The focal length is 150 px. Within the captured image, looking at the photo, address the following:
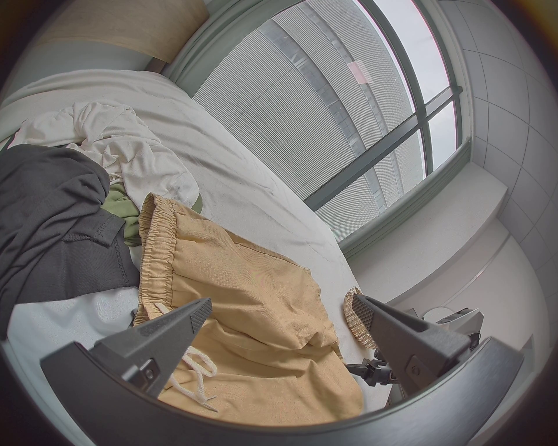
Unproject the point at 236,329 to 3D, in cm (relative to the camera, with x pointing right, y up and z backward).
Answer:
(-4.6, -11.5, -13.8)

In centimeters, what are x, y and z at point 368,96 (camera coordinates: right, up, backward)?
(74.8, 106.6, -91.4)

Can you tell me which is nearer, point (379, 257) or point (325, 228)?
point (325, 228)

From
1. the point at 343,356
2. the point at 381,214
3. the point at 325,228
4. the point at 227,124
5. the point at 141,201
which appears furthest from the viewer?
the point at 381,214

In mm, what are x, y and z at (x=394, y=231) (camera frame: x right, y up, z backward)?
(1569, -116, -1747)

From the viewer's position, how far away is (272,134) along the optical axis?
103.7 centimetres

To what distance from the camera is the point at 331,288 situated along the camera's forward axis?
1.835ft

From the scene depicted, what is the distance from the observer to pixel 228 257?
166 millimetres

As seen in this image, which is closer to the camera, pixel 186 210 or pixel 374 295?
pixel 186 210

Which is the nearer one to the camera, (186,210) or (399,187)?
(186,210)

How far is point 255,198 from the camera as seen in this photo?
1.676 feet

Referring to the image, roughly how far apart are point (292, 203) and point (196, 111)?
75.2cm

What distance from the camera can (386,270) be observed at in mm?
1641

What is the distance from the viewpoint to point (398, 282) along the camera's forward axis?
148.9cm

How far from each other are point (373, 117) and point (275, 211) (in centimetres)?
131.6

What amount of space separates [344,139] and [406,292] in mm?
1914

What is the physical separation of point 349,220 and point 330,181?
549 mm

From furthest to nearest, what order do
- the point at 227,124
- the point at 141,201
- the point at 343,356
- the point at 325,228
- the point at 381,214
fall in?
1. the point at 381,214
2. the point at 325,228
3. the point at 227,124
4. the point at 343,356
5. the point at 141,201

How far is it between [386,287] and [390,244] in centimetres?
55.8

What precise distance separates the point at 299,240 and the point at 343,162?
42.94 inches

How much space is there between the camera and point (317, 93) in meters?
0.881

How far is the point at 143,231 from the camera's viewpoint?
0.136m

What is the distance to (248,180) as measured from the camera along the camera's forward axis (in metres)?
0.555
